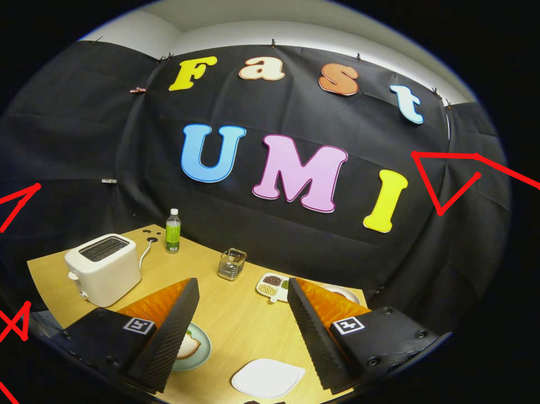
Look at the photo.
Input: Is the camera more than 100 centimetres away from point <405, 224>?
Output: no
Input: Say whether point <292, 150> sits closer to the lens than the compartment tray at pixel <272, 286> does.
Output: no
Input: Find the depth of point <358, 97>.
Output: 65.8 centimetres
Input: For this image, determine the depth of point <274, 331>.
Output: 38.2 centimetres
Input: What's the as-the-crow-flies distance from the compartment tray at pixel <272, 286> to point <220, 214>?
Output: 43.5 centimetres
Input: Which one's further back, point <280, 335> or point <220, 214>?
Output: point <220, 214>
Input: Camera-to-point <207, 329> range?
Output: 33.6 centimetres
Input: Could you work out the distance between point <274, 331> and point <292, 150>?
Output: 74.1 centimetres
